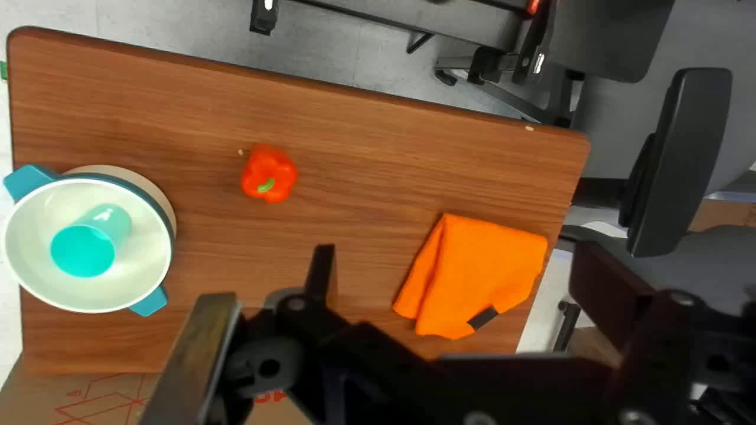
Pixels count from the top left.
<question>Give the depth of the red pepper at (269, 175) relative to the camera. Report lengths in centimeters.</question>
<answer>37.7 centimeters, roughly.</answer>
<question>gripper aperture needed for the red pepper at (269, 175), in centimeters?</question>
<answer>Best guess: 4.6 centimeters.</answer>
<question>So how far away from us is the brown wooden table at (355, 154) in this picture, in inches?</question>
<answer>Close to 17.6 inches.</answer>
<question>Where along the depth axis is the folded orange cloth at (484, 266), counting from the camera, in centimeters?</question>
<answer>51.1 centimeters from the camera.</answer>
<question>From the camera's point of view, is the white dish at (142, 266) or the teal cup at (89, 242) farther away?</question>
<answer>The farther one is the white dish.</answer>
